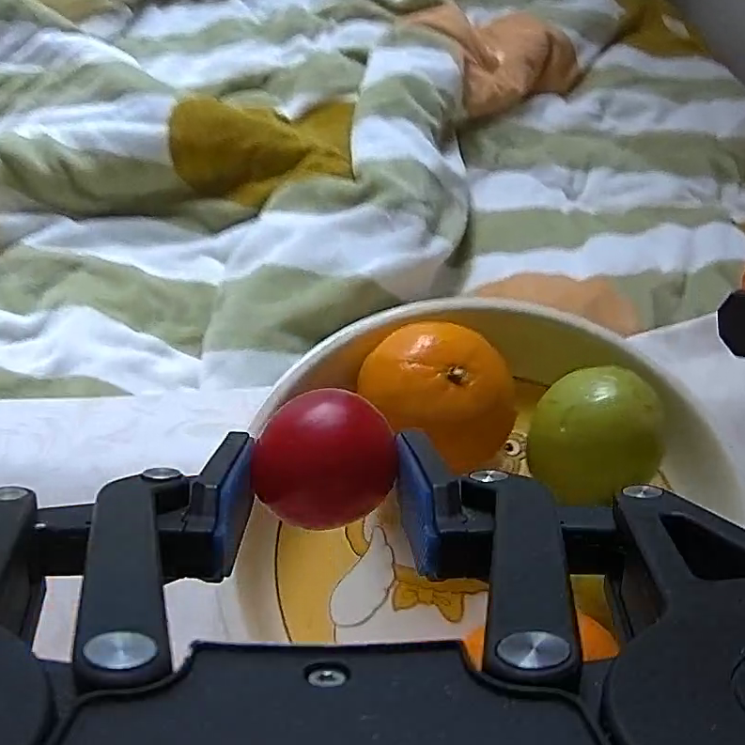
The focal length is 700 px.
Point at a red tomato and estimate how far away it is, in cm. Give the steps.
Pixel: (323, 457)
Edges: (273, 512), (376, 409)
Apparent size = sqrt((376 - 273)^2 + (512 - 409)^2) = 146 px
Real size: about 3.0 cm
Depth = focal length * real size / apparent size = 700 * 3.0 / 146 = 14.4 cm
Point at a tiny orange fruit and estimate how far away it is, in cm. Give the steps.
Pixel: (438, 378)
Edges: (389, 334), (502, 447)
Apparent size = sqrt((502 - 389)^2 + (447 - 334)^2) = 160 px
Real size: about 5.6 cm
Depth = focal length * real size / apparent size = 700 * 5.6 / 160 = 24.5 cm
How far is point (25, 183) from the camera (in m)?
0.576
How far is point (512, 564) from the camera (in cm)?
8.0
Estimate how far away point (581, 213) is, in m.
0.652
